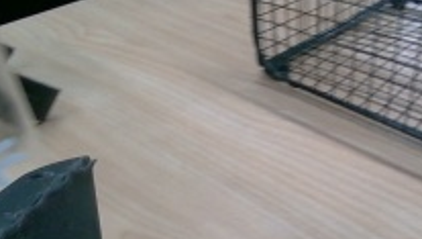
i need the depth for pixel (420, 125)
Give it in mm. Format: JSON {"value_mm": 256}
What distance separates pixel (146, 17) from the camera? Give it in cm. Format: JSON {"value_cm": 45.4}
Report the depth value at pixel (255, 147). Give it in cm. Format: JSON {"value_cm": 26.1}
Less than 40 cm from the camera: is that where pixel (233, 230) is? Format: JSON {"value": true}
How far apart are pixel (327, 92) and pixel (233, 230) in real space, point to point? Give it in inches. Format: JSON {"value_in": 4.8}
